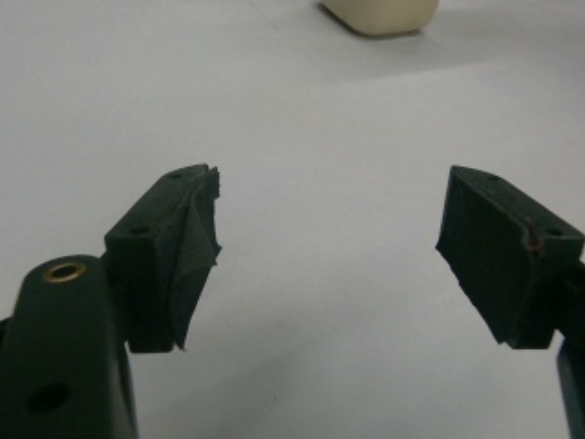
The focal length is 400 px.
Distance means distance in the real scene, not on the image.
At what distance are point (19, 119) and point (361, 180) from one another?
0.164m

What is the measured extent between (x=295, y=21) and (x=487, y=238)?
27.1cm

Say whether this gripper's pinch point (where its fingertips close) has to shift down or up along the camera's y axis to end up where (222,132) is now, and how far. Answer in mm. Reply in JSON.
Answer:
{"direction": "up", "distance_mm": 40}

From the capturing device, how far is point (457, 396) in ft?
0.430

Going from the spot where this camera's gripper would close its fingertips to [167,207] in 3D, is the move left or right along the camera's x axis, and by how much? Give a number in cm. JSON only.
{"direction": "left", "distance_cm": 3.6}

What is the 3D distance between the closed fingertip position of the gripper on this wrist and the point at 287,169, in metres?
0.089

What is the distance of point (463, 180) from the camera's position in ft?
0.319

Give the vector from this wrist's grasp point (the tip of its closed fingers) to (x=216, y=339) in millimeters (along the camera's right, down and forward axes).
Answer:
(-35, 45, 26)

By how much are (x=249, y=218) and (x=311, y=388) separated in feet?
0.241

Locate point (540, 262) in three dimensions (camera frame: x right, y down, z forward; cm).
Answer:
(4.7, 0.8, 7.3)

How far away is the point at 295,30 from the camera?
29.3cm

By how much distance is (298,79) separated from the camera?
250 mm

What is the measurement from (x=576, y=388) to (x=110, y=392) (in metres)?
0.074

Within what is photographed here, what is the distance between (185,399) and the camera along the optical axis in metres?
0.120

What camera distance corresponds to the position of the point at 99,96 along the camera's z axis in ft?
0.688

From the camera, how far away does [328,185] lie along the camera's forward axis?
190 millimetres

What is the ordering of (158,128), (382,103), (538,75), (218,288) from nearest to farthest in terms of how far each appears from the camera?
(218,288) → (158,128) → (382,103) → (538,75)

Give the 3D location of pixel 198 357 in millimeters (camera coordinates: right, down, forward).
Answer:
(-30, 44, 129)

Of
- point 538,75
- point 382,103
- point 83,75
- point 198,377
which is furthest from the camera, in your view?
point 538,75

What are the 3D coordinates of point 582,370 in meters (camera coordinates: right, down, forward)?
(0.050, 0.026, 0.066)

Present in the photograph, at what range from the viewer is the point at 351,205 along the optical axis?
0.601 ft

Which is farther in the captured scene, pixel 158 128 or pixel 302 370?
pixel 158 128

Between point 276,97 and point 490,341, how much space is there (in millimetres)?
167

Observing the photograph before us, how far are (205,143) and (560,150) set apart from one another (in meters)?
0.214

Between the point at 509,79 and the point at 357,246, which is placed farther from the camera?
the point at 509,79

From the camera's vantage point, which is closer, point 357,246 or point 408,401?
point 408,401

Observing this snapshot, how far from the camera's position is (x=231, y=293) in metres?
0.145
